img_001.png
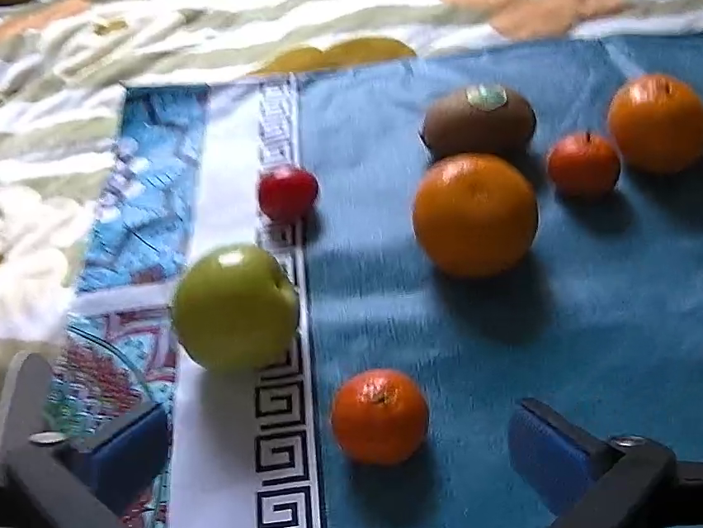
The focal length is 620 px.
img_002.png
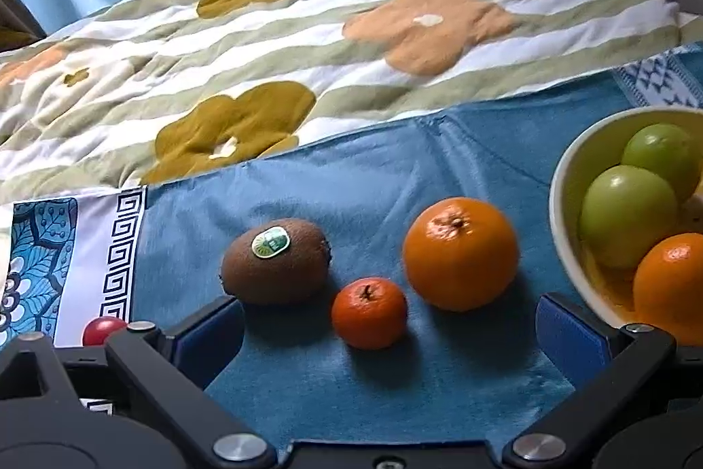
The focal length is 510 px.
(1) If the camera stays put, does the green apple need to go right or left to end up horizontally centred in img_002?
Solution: Left.
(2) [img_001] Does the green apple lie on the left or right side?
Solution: Left.
